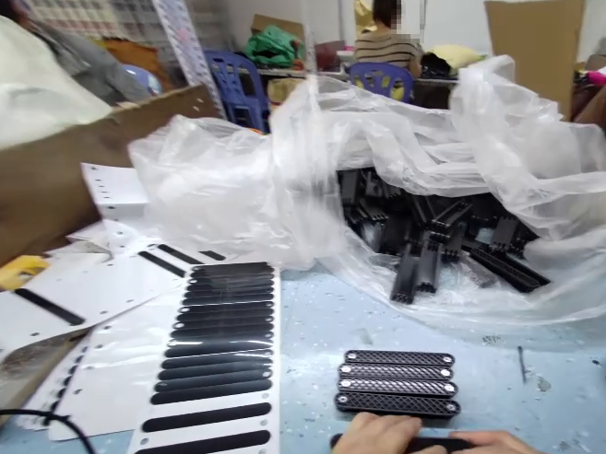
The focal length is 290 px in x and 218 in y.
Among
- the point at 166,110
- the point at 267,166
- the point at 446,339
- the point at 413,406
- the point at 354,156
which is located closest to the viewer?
the point at 413,406

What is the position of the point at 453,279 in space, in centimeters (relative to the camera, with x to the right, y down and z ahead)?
(25.8, 11.6, 44.5)

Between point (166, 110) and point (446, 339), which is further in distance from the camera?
point (166, 110)

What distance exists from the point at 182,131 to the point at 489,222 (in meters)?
0.669

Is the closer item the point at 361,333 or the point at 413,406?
the point at 413,406

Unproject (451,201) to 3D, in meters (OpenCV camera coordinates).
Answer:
(0.324, -0.077, 0.597)

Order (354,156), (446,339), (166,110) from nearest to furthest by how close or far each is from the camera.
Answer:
(446,339)
(354,156)
(166,110)

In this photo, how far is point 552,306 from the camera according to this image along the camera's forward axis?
1.078 ft

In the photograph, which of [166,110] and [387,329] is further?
[166,110]

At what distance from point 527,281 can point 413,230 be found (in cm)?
23.5

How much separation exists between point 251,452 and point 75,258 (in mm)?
501

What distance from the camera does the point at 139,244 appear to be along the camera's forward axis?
2.045 ft

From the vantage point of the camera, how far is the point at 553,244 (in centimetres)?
38.2

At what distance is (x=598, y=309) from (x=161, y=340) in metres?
0.578

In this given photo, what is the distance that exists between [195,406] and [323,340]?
171 mm

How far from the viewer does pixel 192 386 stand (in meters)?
0.350

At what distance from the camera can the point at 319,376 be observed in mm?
335

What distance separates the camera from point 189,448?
0.289m

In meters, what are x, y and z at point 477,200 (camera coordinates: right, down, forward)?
(0.368, -0.080, 0.569)

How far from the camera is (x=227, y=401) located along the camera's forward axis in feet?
1.073

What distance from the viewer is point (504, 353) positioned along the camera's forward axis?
31.6 centimetres

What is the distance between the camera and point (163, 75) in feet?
9.310

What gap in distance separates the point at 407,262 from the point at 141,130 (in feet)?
2.538
